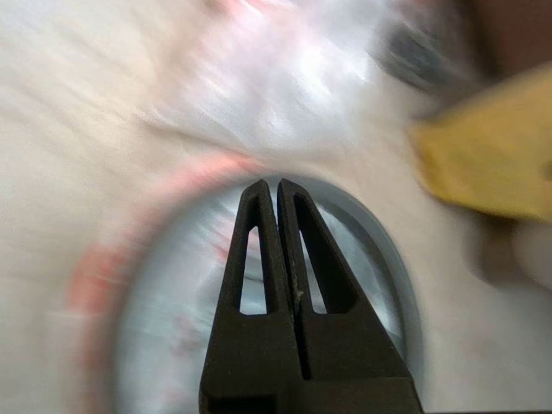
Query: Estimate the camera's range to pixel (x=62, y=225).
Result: 47.1 cm
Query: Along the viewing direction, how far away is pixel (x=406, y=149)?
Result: 85.3 cm
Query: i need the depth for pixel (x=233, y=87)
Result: 54.5 cm
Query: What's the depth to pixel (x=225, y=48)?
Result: 54.0 cm
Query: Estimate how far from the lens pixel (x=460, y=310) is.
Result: 85.3 cm
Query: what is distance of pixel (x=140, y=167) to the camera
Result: 53.5 cm
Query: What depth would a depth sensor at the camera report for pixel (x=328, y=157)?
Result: 72.9 cm
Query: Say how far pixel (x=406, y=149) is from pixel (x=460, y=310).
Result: 34.6 cm
